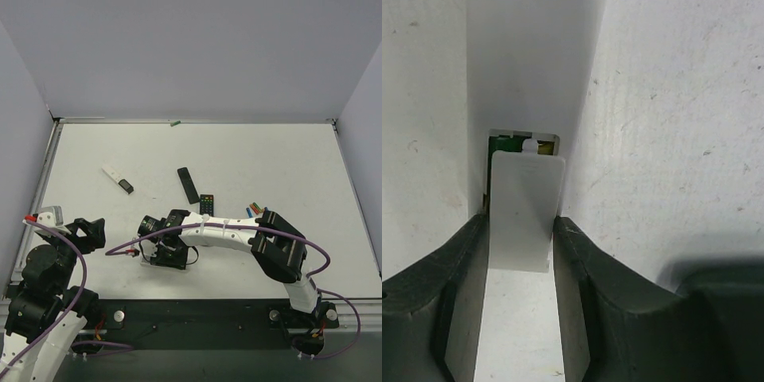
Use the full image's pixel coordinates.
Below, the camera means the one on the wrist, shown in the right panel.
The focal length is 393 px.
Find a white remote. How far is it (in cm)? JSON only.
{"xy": [534, 37], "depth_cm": 10.1}
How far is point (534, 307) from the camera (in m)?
0.23
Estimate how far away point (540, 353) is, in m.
0.27
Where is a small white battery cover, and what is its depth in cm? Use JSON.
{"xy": [527, 196], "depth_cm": 13.6}
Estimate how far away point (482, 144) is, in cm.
12.5
